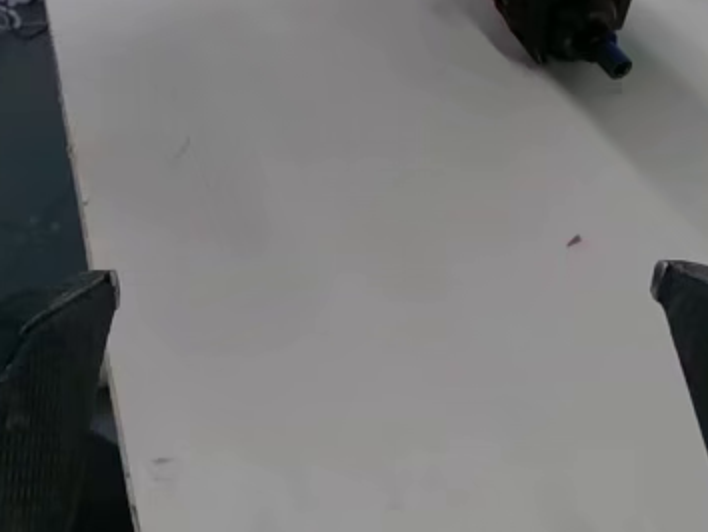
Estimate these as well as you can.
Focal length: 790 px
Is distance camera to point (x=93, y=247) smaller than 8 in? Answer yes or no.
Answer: No
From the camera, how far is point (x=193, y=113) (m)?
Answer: 0.319 m
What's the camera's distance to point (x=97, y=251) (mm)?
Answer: 279 mm
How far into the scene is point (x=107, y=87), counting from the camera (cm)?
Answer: 33.2 cm
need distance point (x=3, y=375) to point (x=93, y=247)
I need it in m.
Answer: 0.222 m
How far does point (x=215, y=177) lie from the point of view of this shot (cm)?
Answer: 29.8 cm
